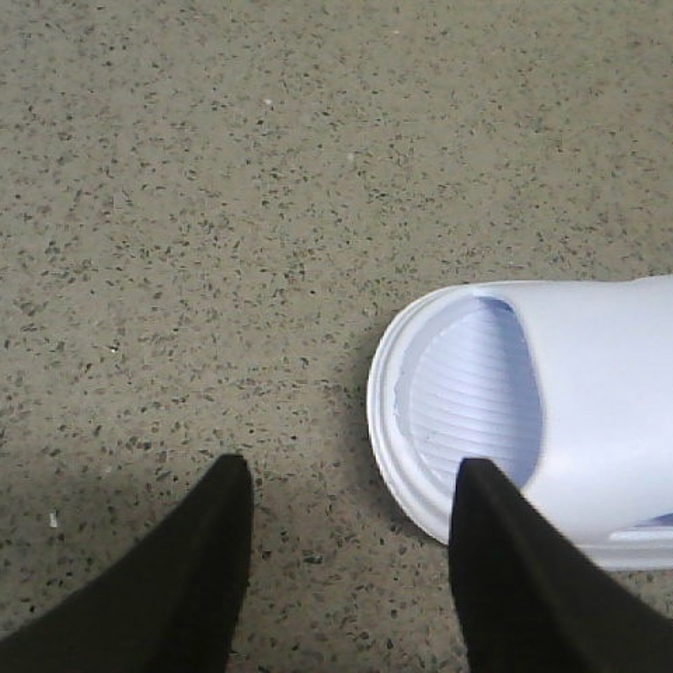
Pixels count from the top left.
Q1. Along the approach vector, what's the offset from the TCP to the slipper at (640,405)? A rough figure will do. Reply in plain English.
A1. The approach-axis offset between the TCP and the slipper at (640,405) is 0.08m.

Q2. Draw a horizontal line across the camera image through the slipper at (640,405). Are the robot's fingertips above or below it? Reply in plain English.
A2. In the camera image, the robot's fingertips are below the slipper at (640,405).

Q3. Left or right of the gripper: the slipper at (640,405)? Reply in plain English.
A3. The side of the gripper that the slipper at (640,405) is on is the right.

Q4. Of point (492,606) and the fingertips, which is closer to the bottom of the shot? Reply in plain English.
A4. Point (492,606) is closer to the bottom edge than the fingertips.

